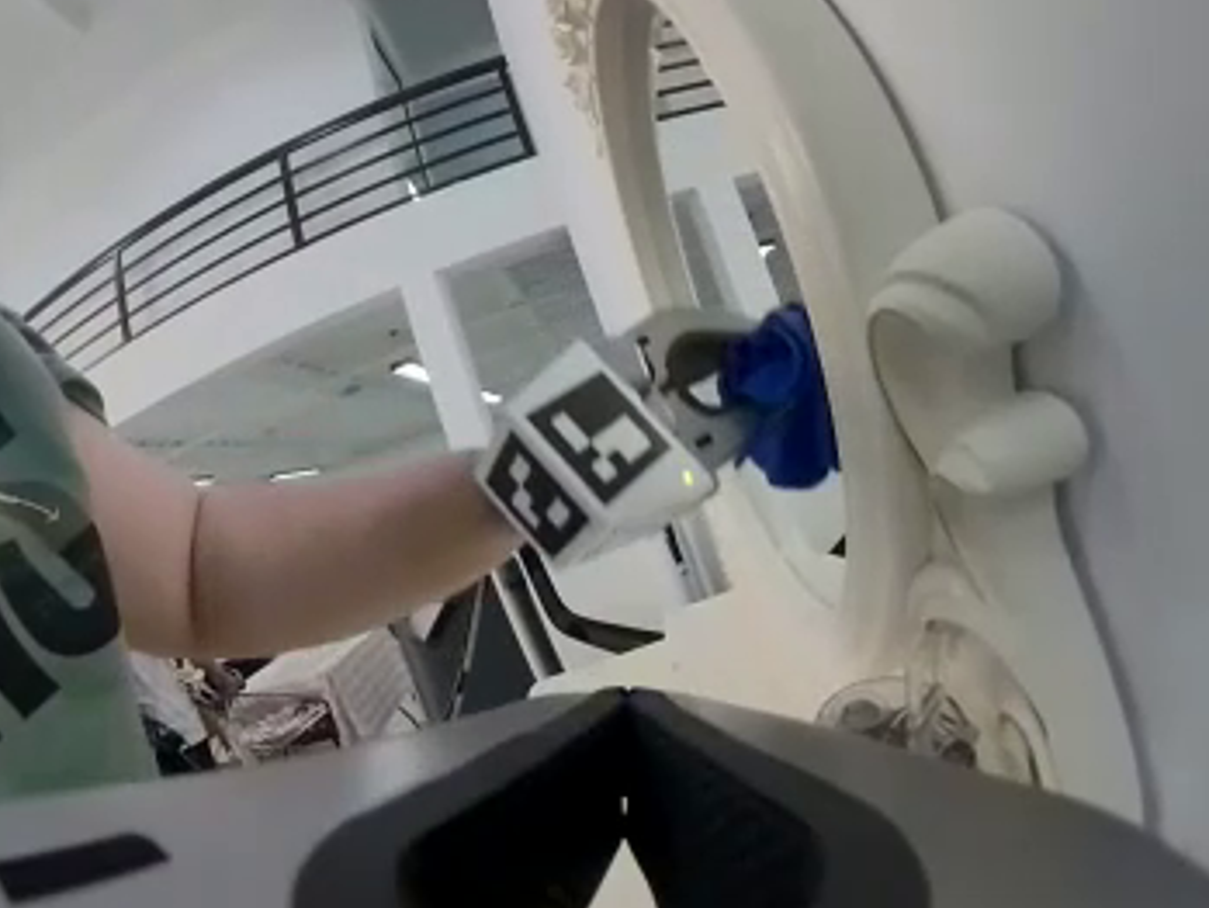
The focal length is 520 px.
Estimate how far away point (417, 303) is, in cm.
289.6
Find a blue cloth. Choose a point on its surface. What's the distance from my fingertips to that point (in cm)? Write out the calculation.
Where the fingertips would meet: pixel (588, 679), depth ≈ 10.7 cm
Blue cloth: pixel (774, 372), depth ≈ 28.6 cm
Ahead = object depth − fingertip depth = 28.6 − 10.7 = 17.9 cm
Right of the fingertips ≈ 9.3 cm
Down from the fingertips ≈ -8.7 cm
Total distance = √(ahead² + right² + down²) = √(17.9² + 9.3² + (-8.7)²) = 22.0 cm
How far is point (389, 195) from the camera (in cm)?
306.4
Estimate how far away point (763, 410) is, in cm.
29.1
